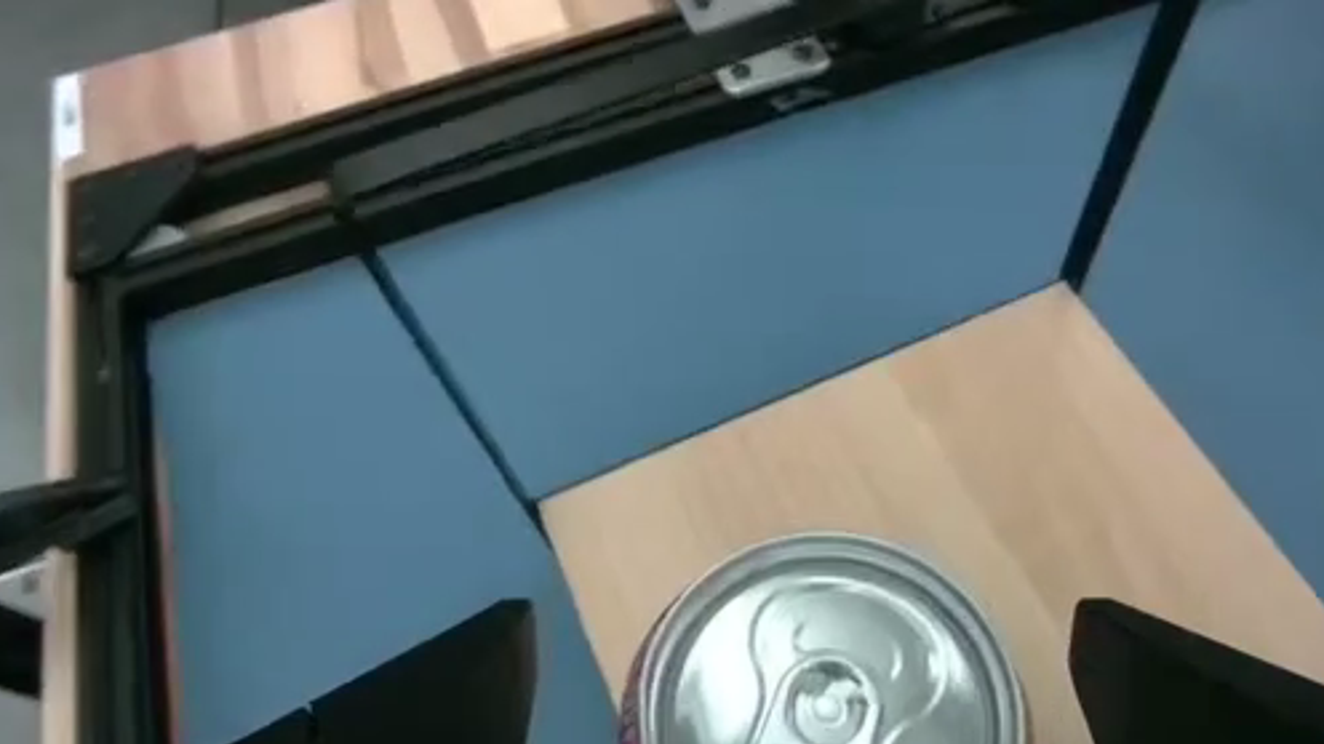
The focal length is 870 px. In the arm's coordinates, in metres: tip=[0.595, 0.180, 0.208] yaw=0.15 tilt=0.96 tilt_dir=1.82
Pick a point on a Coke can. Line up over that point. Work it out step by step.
Coke can: at (826, 740)
Where the gripper would land: (814, 693)
Error right in the image: about 0.001 m
Error up in the image: about -0.006 m
Image right, in the arm's axes = (cos(yaw), sin(yaw)) = (cos(0.15), sin(0.15)) = (0.989, 0.149)
Image up, in the arm's axes = (-sin(yaw), cos(yaw)) = (-0.149, 0.989)
Move = error right * image right + error up * image up = 0.001 * (0.989, 0.149) + (-0.006) * (-0.149, 0.989) = (0.002, -0.006) m
Goal = tip + move = (0.595, 0.180) + (0.002, -0.006) = (0.597, 0.174) m
Length of the move = sqrt(0.002^2 + (-0.006)^2) = 0.006 m
Lined up to begin with (within 0.02 m)? 0.006 < 0.02, so yes
